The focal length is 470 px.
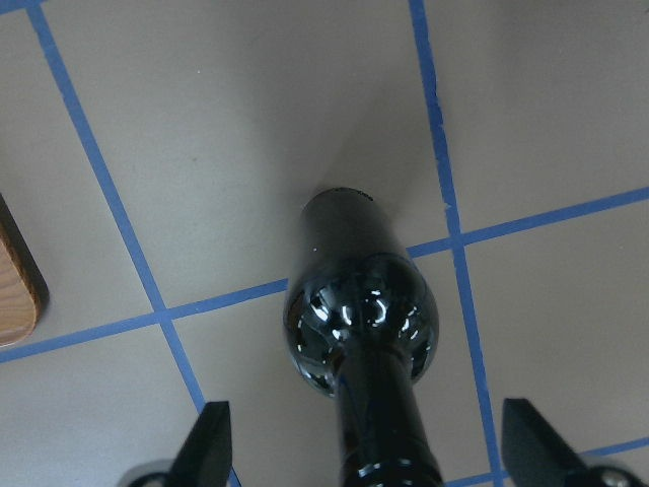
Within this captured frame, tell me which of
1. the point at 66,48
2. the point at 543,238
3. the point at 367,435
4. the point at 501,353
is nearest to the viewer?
the point at 367,435

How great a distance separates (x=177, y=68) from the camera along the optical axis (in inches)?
12.46

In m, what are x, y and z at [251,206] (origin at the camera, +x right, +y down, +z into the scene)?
(-0.056, -0.029, 0.351)

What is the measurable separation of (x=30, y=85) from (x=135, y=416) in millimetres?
278

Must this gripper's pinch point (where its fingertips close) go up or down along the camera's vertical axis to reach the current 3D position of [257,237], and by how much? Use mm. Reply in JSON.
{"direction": "up", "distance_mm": 63}

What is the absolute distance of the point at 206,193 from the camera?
0.35 m

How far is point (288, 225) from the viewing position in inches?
14.06

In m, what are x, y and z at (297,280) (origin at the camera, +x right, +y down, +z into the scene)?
(-0.014, 0.017, 0.228)

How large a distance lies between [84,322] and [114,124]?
0.16 m

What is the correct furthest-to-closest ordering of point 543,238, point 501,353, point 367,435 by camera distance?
point 501,353 > point 543,238 > point 367,435

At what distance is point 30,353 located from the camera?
38.8 cm

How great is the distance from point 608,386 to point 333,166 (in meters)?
0.32

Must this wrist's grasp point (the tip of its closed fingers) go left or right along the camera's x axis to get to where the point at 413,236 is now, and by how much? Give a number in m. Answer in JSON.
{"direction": "right", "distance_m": 0.054}

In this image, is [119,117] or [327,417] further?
[327,417]

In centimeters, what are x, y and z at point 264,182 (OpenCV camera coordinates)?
(-4.6, -4.6, 34.5)

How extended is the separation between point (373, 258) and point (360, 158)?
144mm

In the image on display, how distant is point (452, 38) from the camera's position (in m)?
0.32

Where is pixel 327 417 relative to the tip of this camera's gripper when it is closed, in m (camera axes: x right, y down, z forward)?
(-0.013, 0.096, 0.260)

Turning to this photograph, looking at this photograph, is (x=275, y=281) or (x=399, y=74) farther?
(x=275, y=281)

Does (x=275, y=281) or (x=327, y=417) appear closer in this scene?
(x=275, y=281)

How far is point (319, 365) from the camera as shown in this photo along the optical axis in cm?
20.4

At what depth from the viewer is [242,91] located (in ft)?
1.06

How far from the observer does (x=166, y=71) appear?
31.7 cm

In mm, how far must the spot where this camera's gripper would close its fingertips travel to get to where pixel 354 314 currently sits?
47

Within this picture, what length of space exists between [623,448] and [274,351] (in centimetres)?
34.4

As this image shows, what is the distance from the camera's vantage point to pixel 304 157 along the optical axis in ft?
1.11

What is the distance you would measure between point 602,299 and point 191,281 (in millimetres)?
335
